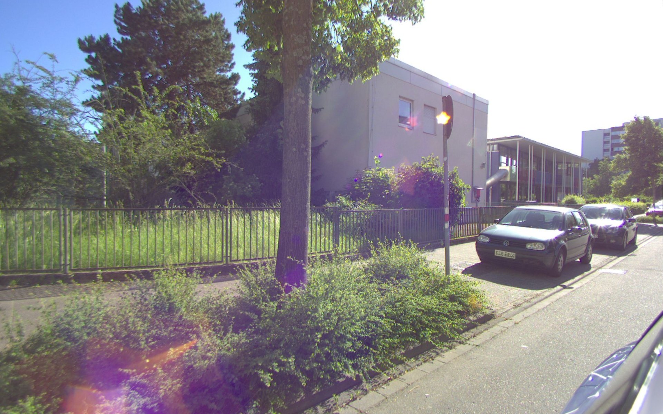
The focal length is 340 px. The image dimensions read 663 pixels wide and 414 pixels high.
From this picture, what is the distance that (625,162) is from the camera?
89.1ft

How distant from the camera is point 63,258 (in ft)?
19.1

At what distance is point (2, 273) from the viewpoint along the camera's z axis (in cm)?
594

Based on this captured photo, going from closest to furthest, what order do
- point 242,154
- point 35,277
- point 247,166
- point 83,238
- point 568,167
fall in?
point 35,277
point 83,238
point 247,166
point 242,154
point 568,167

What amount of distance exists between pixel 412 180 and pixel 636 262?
20.9 ft

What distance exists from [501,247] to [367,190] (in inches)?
236

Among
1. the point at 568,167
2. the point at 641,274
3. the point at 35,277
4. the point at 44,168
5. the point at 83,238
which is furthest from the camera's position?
the point at 568,167

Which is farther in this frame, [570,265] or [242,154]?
[242,154]

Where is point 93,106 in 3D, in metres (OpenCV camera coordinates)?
(-5.86, -2.34, 8.60)

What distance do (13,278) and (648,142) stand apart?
35.5 m

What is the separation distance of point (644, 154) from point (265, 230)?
31.2 metres

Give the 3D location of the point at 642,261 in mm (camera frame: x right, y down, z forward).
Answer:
(8420, 1503, 9138)

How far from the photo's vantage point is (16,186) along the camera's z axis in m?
11.7

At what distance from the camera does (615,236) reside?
11107mm

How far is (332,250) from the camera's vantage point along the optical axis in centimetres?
793

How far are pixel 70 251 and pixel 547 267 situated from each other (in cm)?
922

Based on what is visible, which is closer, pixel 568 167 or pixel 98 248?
pixel 98 248

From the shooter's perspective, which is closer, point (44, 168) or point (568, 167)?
point (44, 168)

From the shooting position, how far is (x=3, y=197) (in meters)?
11.6

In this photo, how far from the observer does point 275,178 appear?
46.2ft

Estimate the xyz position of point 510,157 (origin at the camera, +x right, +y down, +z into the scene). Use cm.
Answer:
(2259, -546, 4221)

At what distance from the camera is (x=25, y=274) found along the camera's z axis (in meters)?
5.63

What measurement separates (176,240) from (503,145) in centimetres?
3588
